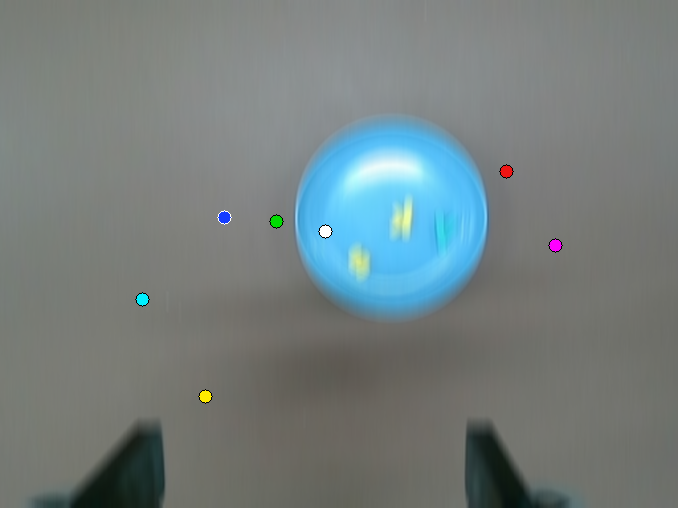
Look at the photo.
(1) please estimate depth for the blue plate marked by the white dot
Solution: 54.4 centimeters
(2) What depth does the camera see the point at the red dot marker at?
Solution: 53.9 centimeters
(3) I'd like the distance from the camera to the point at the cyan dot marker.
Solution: 57.3 centimeters
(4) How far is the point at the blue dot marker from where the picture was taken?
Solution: 55.7 centimeters
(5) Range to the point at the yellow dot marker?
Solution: 58.7 centimeters
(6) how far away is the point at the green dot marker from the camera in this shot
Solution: 55.6 centimeters
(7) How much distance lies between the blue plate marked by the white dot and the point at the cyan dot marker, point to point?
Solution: 21.9 centimeters
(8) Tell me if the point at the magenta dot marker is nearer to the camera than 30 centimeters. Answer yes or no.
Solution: No
